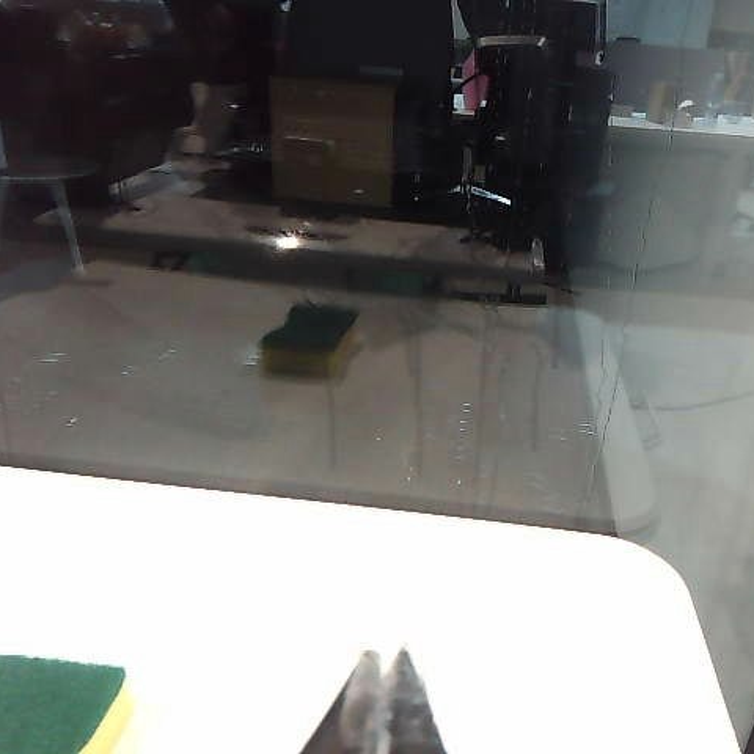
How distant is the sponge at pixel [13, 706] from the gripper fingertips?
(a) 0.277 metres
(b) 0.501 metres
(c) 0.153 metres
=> a
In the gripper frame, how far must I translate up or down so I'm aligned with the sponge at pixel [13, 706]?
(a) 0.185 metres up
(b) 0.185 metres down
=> b
